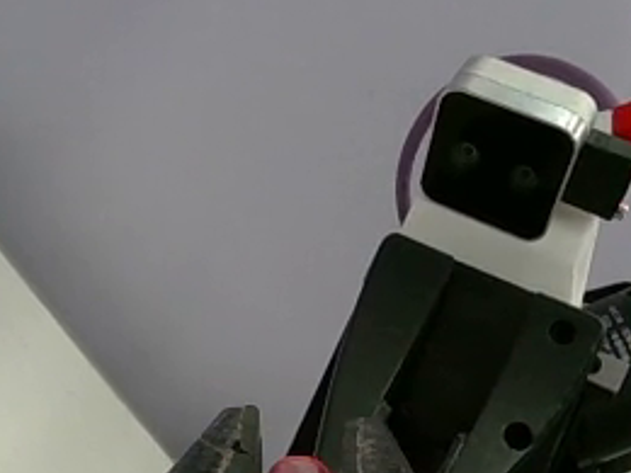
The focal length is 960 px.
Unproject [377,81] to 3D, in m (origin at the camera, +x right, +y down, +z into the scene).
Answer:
(0.047, -0.115, 0.728)

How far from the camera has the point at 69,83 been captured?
2.462 feet

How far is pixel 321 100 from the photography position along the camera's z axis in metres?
0.736

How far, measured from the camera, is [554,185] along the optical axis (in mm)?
265

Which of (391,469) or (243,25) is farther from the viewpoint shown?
(243,25)

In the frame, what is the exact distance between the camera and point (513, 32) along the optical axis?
2.251ft

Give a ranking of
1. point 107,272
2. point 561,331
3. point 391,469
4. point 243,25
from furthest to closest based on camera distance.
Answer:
point 107,272, point 243,25, point 561,331, point 391,469

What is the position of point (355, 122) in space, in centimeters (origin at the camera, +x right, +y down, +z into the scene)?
(3.1, -8.5, 73.8)

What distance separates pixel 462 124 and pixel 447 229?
30 mm

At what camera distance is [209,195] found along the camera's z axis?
0.763 meters

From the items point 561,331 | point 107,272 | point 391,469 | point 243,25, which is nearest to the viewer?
point 391,469

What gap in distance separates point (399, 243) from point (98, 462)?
0.474m

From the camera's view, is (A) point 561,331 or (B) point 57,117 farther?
(B) point 57,117

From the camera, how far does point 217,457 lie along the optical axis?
12.0cm

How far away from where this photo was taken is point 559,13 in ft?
2.237

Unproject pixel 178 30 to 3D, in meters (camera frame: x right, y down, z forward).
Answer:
(-0.102, -0.153, 0.733)

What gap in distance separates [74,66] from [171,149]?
3.74 inches

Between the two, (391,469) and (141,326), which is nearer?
(391,469)

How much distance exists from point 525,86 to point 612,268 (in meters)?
0.477

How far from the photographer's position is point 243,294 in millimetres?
782

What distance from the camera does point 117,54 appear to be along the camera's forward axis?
741 millimetres

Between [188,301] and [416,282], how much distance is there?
54.4 centimetres

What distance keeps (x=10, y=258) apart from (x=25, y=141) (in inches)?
3.85
